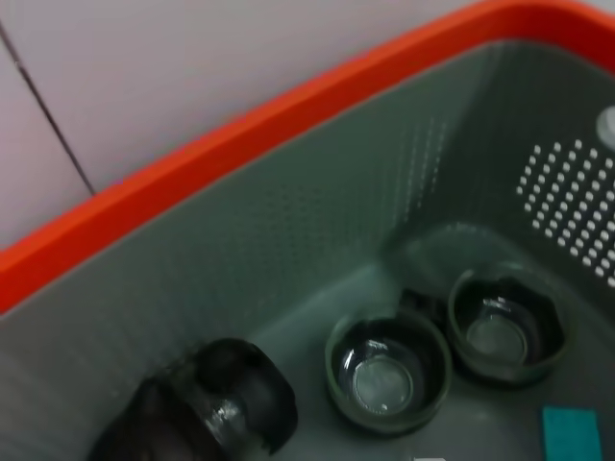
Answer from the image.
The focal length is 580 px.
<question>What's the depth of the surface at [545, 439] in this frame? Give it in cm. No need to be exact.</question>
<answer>35 cm</answer>
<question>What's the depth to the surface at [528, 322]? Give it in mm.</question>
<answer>388 mm</answer>
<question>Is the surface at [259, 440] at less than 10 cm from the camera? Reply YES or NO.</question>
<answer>NO</answer>
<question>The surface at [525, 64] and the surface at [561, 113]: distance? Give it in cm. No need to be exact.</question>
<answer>4 cm</answer>
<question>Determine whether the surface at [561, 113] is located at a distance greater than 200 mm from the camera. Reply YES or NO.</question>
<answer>YES</answer>
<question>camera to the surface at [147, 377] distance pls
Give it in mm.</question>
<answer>352 mm</answer>
